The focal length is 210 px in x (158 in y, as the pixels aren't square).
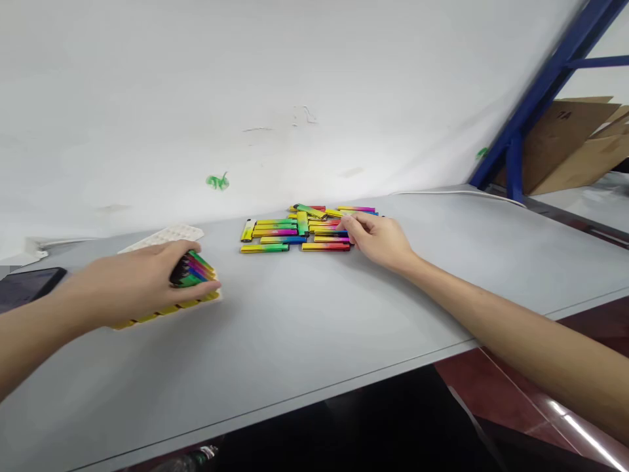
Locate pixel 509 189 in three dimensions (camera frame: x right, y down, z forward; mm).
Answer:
(465, -146, 487)

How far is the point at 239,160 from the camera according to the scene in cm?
37.2

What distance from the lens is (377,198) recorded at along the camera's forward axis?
518 millimetres

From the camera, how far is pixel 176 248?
236 mm

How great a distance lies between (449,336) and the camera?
230 mm

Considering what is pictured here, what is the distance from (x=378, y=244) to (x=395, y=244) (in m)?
0.021

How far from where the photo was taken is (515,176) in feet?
1.562

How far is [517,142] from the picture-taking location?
44.9 centimetres

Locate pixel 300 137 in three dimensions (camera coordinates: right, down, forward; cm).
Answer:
(-2.4, -22.8, 36.6)

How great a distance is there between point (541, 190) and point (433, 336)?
0.565 m

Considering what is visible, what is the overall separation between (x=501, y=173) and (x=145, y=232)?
2.784 feet

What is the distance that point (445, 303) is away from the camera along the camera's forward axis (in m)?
0.236

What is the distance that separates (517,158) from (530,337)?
521 mm

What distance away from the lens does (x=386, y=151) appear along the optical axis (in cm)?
42.8

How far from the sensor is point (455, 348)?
0.220m

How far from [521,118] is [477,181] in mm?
179

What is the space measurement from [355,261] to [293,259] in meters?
0.098

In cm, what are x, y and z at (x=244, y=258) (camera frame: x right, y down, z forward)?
(-11.4, 4.9, 34.6)
